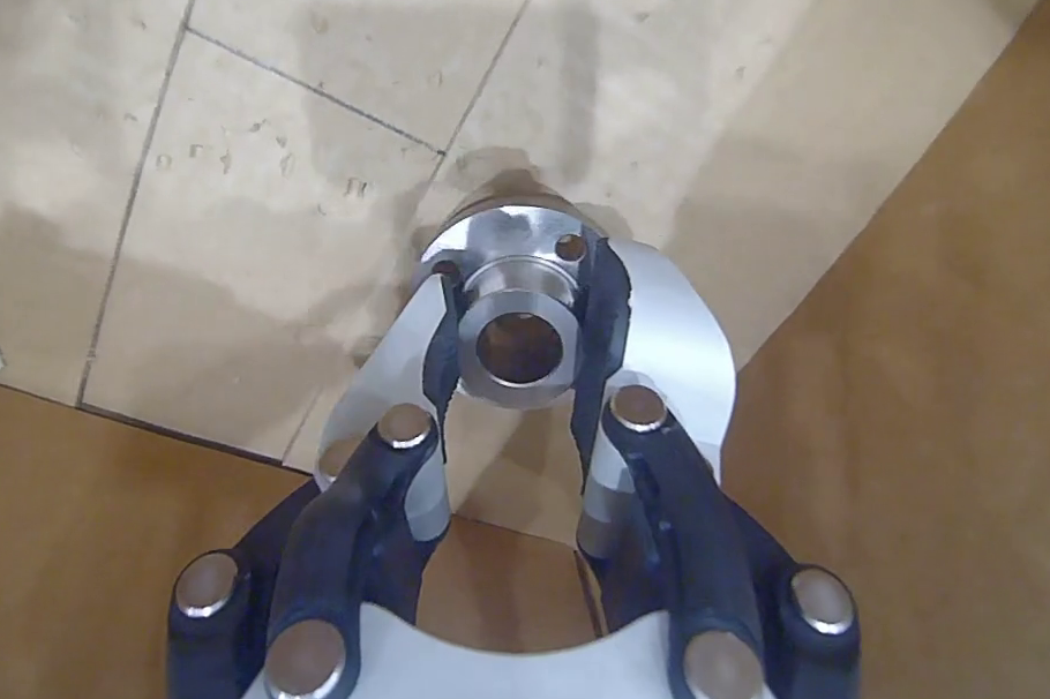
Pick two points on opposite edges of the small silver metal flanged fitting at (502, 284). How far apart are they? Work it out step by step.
Real span: about 4.8 cm
Edge pixels: (483, 398), (518, 196)
Span in pixels = sqrt((518 - 483)^2 + (398 - 196)^2) = 205 px
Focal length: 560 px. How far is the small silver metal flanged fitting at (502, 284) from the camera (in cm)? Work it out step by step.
Depth = focal length * real span / span in pixels = 560 * 4.8 / 205 = 13.1 cm
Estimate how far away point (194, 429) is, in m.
0.163
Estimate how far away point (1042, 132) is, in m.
0.121
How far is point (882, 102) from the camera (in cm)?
14.1
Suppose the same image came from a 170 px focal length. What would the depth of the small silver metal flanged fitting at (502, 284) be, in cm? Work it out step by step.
Depth = focal length * real span / span in pixels = 170 * 4.8 / 205 = 4.0 cm
